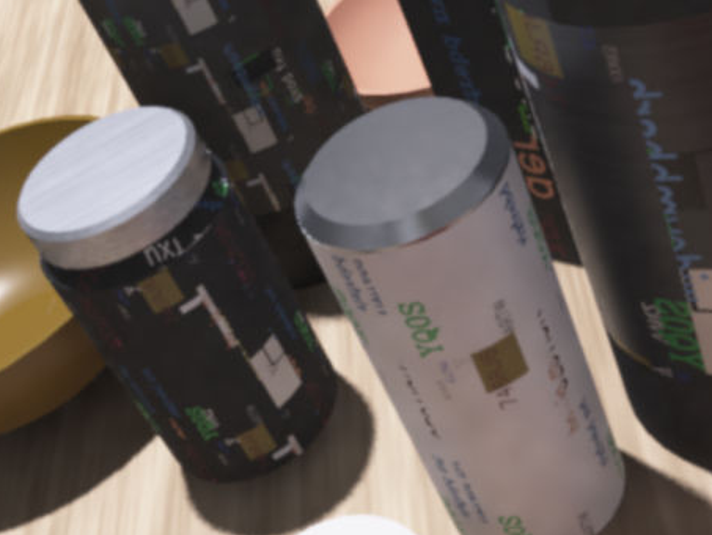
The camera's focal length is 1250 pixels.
| the can at pixel x=466, y=323/the spot at x=418, y=30 closer to camera | the can at pixel x=466, y=323 |
| range to the jar at pixel x=179, y=293 | 364 mm |
| the spot at x=22, y=224 observed depth | 364 mm |
| Distance (the can at pixel x=466, y=323, the jar at pixel x=179, y=293) | 103 mm |
| range the spot at x=22, y=224 to the spot at x=629, y=66 | 184 mm |
| the spot at x=214, y=137 camera depth | 439 mm |
